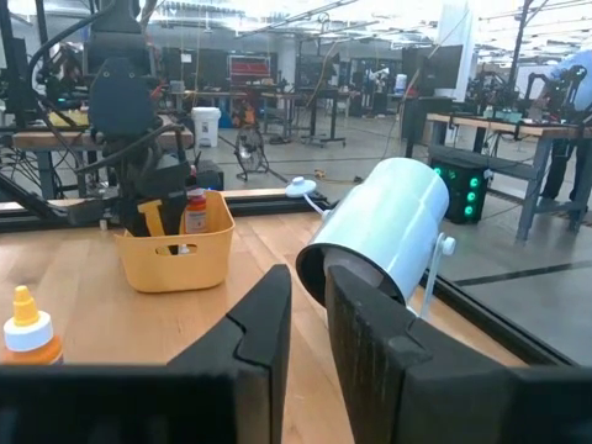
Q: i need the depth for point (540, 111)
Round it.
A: 288 cm
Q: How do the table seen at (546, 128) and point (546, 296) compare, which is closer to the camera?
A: point (546, 296)
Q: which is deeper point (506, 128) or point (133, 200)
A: point (506, 128)
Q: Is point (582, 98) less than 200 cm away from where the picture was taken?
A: no
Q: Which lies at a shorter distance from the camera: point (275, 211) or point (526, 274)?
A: point (275, 211)
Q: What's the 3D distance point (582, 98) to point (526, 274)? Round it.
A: 149 cm
